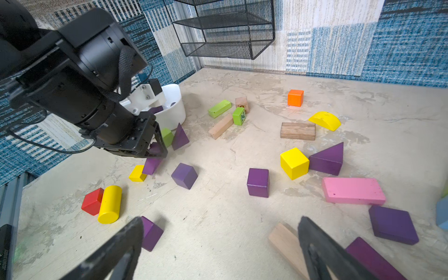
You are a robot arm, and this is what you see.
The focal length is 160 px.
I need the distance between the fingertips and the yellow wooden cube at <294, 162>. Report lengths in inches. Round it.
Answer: 7 inches.
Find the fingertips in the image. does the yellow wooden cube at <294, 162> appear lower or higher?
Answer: Higher.
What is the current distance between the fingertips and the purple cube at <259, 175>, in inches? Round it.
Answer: 6 inches.
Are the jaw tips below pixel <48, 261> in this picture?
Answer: No.
